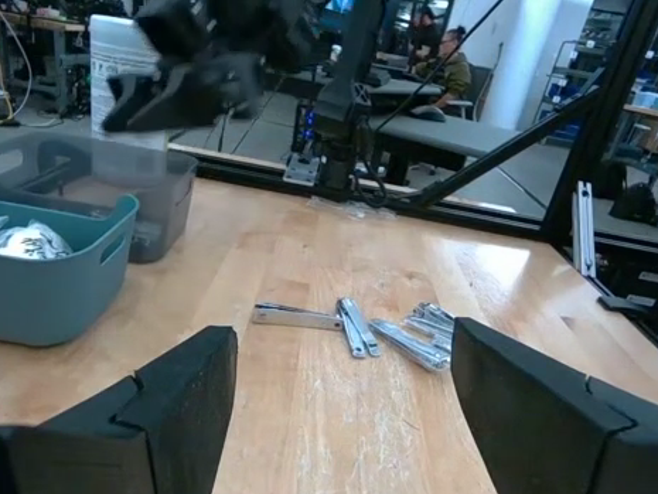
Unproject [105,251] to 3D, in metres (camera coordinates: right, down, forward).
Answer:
(-0.164, 0.003, 0.326)

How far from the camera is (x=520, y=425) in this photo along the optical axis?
0.260 feet

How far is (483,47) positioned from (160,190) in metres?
4.63

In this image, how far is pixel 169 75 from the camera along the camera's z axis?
432mm

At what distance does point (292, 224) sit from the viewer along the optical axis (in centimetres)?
61.9

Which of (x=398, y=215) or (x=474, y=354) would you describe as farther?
(x=398, y=215)

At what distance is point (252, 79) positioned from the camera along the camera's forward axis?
41.3 centimetres

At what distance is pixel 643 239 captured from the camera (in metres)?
0.79

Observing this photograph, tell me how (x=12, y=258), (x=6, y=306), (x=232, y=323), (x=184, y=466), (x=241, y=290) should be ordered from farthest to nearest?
(x=241, y=290) > (x=232, y=323) > (x=6, y=306) > (x=12, y=258) > (x=184, y=466)

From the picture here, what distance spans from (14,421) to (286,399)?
16.7 cm

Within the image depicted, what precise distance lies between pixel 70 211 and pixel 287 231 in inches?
10.27

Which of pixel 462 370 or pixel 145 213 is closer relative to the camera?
pixel 462 370

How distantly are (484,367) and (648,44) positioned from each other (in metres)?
0.73

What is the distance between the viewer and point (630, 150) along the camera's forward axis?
158.68 inches

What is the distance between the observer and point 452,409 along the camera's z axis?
343mm

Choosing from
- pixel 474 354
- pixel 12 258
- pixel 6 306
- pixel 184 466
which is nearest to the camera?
pixel 184 466

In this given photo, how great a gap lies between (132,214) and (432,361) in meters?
0.27

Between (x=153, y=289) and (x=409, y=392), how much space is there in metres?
0.24

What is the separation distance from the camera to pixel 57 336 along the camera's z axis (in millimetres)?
309

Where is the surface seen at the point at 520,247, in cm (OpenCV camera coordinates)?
(28.6, 0.0, 70.6)

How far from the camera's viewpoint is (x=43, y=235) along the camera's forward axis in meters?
0.35

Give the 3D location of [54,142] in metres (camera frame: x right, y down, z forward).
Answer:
(-0.309, -0.118, 0.496)

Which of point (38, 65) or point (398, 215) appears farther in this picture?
point (38, 65)
